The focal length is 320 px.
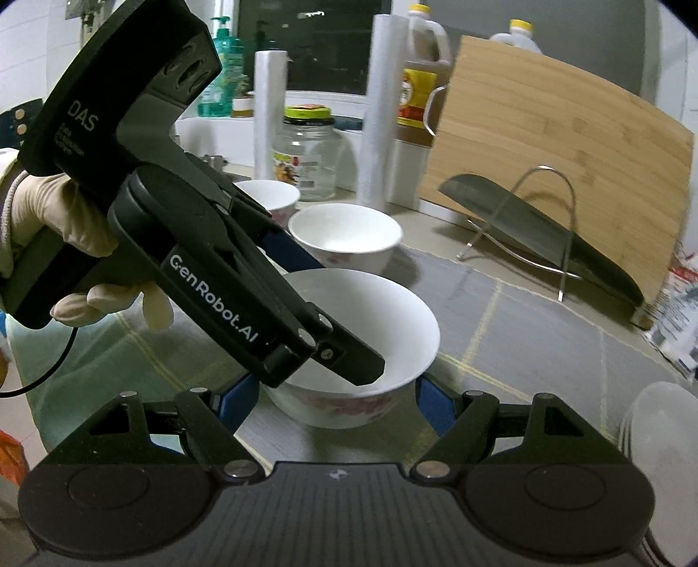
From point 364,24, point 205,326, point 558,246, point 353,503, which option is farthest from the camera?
point 364,24

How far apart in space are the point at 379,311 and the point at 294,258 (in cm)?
6.5

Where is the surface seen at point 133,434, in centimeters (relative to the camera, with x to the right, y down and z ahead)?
(-4.8, 3.2, 6.1)

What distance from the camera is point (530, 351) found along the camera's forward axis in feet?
0.89

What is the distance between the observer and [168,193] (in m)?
0.09

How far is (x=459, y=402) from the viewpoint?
0.325ft

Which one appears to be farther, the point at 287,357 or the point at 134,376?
the point at 134,376

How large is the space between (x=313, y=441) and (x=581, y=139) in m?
0.43

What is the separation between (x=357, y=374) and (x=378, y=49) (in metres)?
0.41

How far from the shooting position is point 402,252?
39.1 cm

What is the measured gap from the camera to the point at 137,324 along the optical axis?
0.839ft

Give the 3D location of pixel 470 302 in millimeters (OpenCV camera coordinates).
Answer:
(140, 2, 324)

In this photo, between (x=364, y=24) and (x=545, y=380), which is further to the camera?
(x=364, y=24)

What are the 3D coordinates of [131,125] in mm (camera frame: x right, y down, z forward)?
(-77, -65, 90)

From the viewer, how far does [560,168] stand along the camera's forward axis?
0.984 feet

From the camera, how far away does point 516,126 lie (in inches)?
12.36

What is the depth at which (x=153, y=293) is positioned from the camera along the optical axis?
5.50 inches

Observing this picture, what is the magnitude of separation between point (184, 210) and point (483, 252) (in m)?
0.42

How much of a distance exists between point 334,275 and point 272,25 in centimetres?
81.9

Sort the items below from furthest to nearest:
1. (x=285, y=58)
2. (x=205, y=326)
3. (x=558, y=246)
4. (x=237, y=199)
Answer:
(x=285, y=58) → (x=558, y=246) → (x=237, y=199) → (x=205, y=326)

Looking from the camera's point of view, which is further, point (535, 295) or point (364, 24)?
point (364, 24)

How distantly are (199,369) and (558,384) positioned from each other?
0.30 metres

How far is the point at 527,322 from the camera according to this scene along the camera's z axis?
0.30 m
